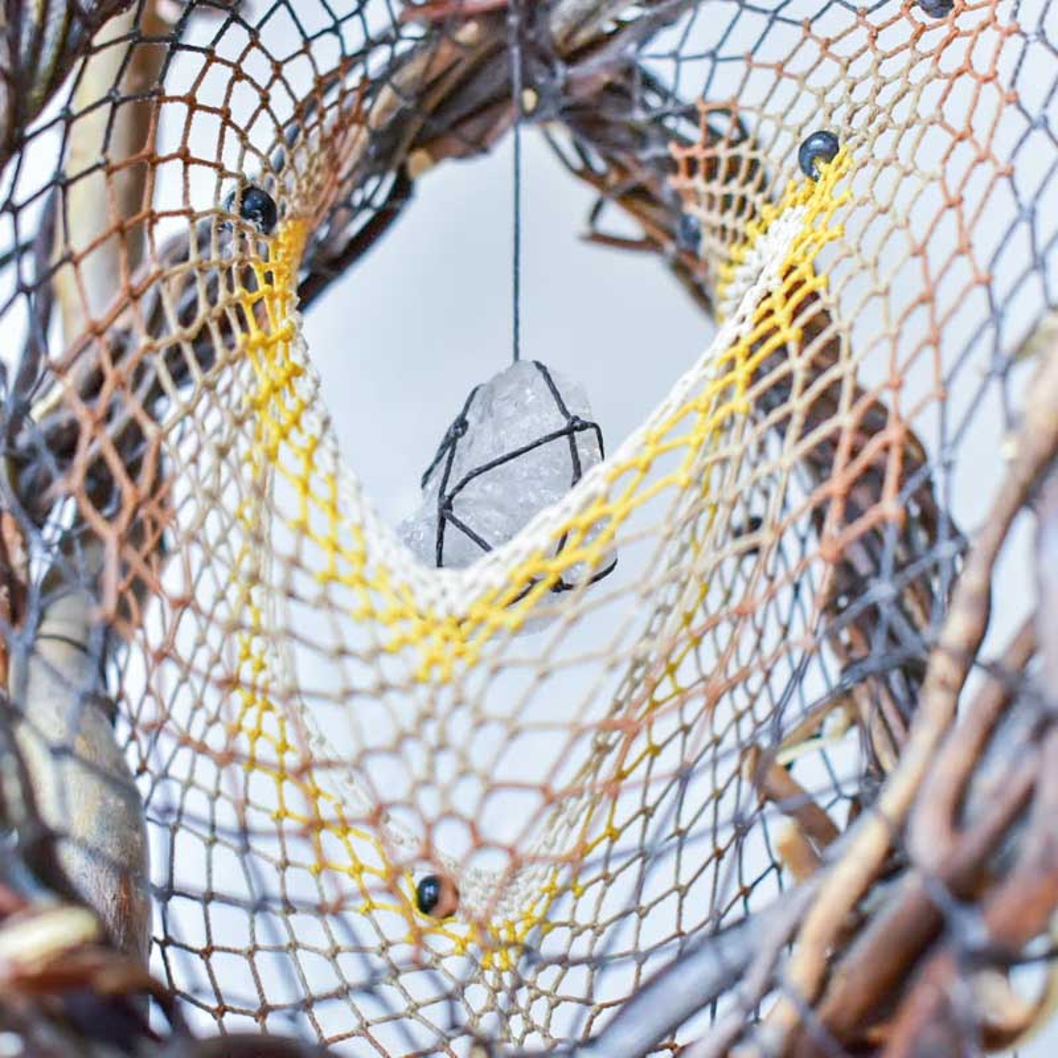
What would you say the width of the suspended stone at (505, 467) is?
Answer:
0.035 meters
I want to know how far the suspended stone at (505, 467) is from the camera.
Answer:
0.366 meters
